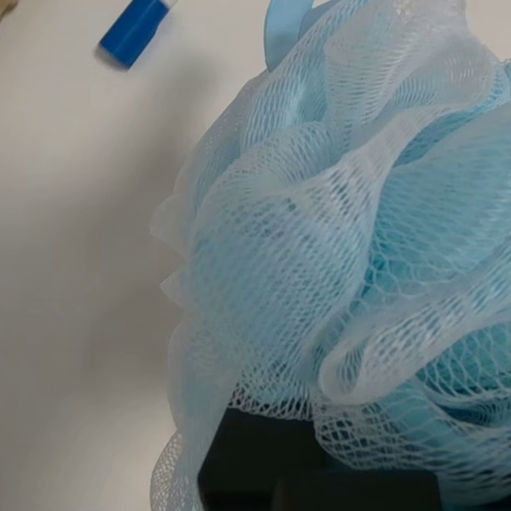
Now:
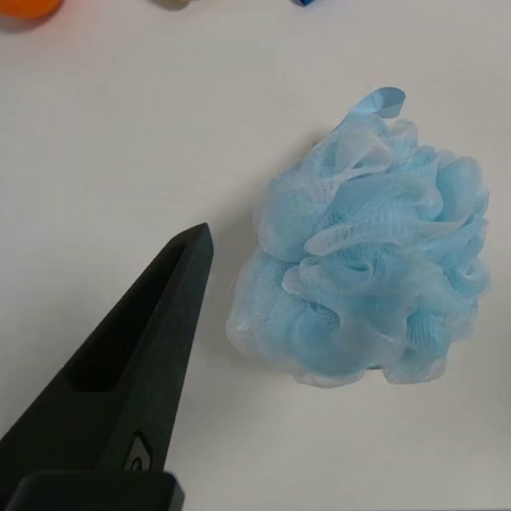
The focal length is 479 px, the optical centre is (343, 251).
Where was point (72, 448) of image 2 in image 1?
on the gripper
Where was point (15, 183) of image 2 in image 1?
out of view
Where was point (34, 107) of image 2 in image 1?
out of view
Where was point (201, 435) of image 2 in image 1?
out of view
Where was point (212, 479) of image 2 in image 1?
out of view
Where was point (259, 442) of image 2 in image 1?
out of view
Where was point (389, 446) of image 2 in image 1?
out of view
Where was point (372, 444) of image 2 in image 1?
out of view
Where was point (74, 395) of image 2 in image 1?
on the gripper
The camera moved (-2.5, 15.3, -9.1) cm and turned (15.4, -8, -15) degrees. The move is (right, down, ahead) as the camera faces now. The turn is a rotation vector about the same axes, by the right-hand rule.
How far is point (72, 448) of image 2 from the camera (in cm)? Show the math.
In image 1: it moves with the camera, so can't triangulate
Depth ≈ 6.5 cm
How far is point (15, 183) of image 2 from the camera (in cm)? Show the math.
In image 1: out of view, so can't triangulate
Depth ≈ 39.1 cm
